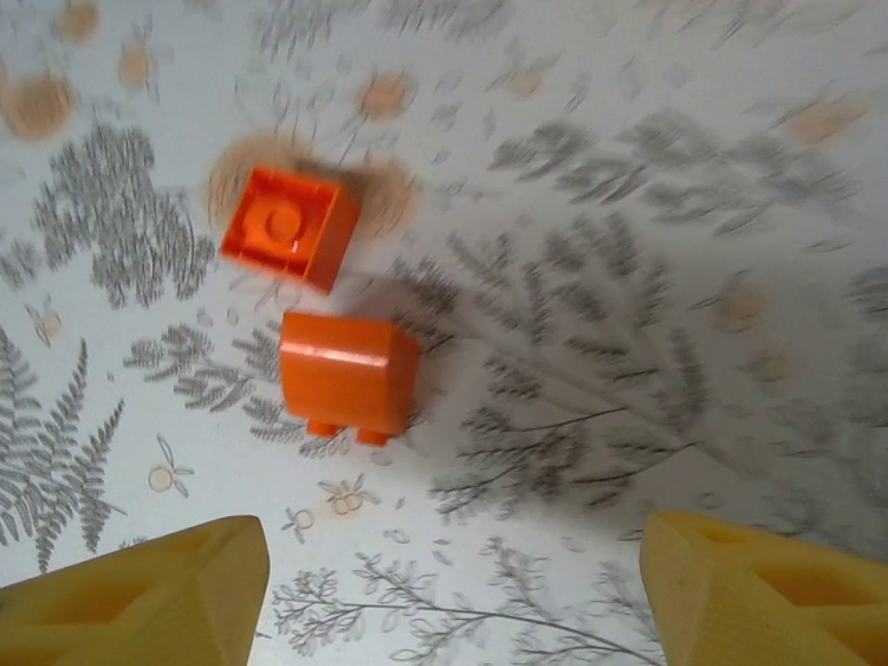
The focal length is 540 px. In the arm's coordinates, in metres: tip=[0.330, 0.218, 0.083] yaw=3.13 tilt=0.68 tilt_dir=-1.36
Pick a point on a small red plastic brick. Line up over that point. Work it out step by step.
Small red plastic brick: at (294, 221)
Going straight down, the gripper lands at: (493, 504)
Gap right in the image ~ -0.058 m
Gap up in the image ~ 0.085 m
Image right, in the arm's axes = (cos(yaw), sin(yaw)) = (cos(3.13), sin(3.13)) = (-1.000, 0.012)
Image up, in the arm's axes = (-sin(yaw), cos(yaw)) = (-0.012, -1.000)
Move = gap right * image right + gap up * image up = -0.058 * (-1.000, 0.012) + 0.085 * (-0.012, -1.000) = (0.057, -0.086) m
Target = tip + move = (0.330, 0.218) + (0.057, -0.086) = (0.387, 0.132) m
Length of the move = sqrt(0.057**2 + (-0.086)**2) = 0.103 m
Lined up before the move (within 0.02 m)? 0.103 >= 0.02, so no
